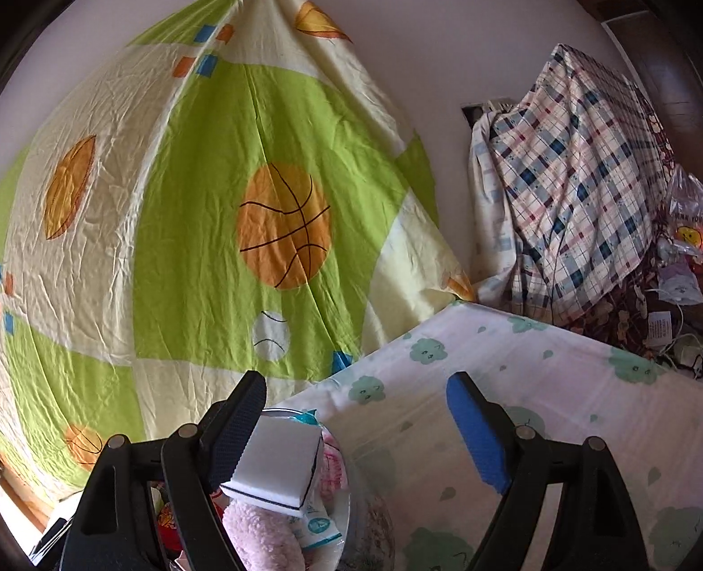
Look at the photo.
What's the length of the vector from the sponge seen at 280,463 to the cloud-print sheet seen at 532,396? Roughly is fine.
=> 8 in
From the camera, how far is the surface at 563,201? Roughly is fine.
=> 13 in
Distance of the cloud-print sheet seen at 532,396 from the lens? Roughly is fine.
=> 7 in
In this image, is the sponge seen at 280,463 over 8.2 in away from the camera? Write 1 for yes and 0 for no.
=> 0
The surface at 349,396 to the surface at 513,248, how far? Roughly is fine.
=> 13 in
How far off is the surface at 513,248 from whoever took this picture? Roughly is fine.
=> 15 in
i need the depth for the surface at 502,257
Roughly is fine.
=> 16 in
